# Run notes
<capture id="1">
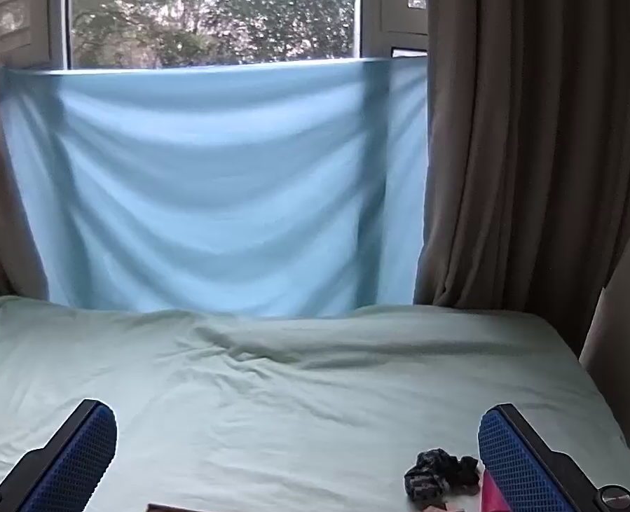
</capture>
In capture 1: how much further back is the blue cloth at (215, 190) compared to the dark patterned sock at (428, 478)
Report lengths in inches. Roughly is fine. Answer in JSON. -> {"result_in": 21}
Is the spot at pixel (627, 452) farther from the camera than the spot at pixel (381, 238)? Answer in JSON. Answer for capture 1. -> {"result": false}
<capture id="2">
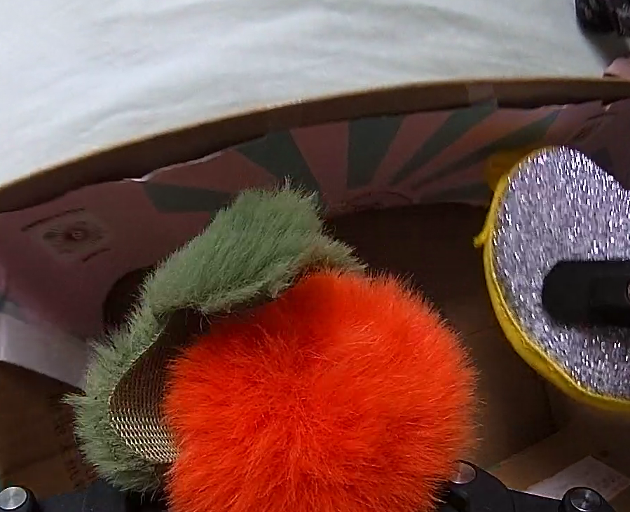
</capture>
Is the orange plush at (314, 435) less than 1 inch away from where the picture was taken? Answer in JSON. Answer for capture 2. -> {"result": false}
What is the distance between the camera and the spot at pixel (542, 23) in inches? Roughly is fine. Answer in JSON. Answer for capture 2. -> {"result_in": 10}
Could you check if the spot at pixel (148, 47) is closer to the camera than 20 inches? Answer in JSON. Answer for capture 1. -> {"result": false}
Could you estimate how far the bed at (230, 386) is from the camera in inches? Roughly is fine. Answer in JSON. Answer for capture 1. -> {"result_in": 33}
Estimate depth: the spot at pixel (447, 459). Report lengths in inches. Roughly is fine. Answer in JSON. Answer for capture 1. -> {"result_in": 24}
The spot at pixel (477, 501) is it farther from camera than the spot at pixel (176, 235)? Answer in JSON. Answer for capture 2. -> {"result": false}
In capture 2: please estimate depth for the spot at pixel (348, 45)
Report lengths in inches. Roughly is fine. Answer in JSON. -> {"result_in": 9}
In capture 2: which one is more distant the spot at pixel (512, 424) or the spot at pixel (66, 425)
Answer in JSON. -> {"result": "spot at pixel (512, 424)"}
